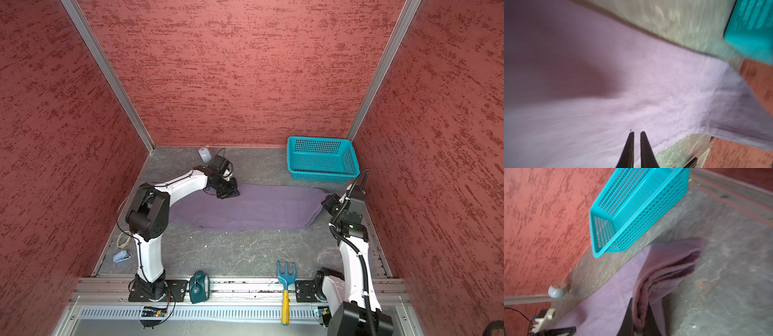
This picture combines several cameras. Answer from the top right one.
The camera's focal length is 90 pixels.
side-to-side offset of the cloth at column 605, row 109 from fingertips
Just about 4.1 cm left.
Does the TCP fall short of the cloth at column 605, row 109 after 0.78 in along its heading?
Yes.
